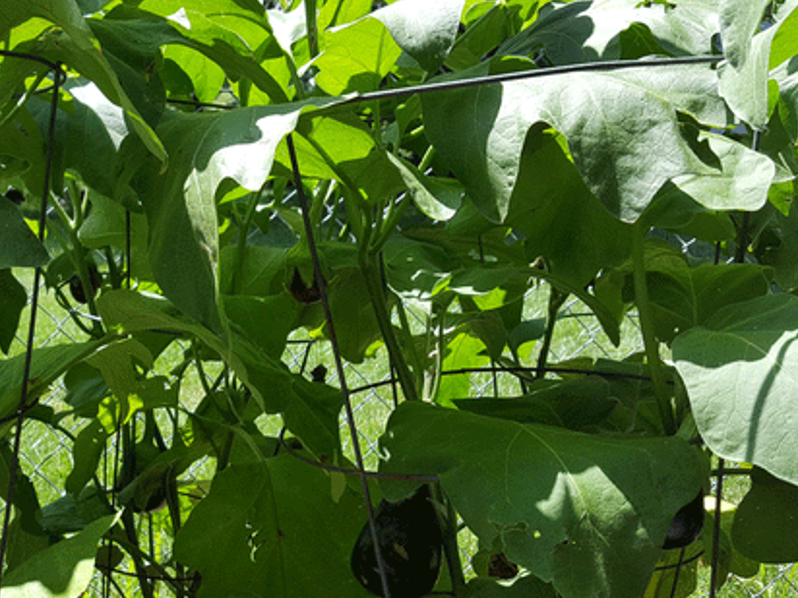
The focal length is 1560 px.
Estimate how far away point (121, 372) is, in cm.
130.3
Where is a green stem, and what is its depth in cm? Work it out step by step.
Position in the image: (649, 331)
Edges: (634, 225), (669, 434)
Apparent size = √((669 - 634)² + (434 - 225)²) = 212 px
True size ≈ 16.2 cm
Depth = focal length × true size / apparent size = 1560 × 16.2 / 212 = 119.2 cm
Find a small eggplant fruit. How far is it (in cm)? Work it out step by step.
Position in the image: (401, 548)
Edges: (382, 595), (423, 486)
Apparent size = √((423 - 382)² + (595 - 486)²) = 116 px
True size ≈ 9.1 cm
Depth = focal length × true size / apparent size = 1560 × 9.1 / 116 = 122.4 cm
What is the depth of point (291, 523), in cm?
142.8
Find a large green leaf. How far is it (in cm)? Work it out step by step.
Position in the image: (593, 144)
Edges: (427, 117), (771, 171)
Apparent size = √((771 - 427)² + (171 - 117)²) = 348 px
True size ≈ 24.4 cm
Depth = focal length × true size / apparent size = 1560 × 24.4 / 348 = 109.4 cm
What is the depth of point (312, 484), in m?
1.44
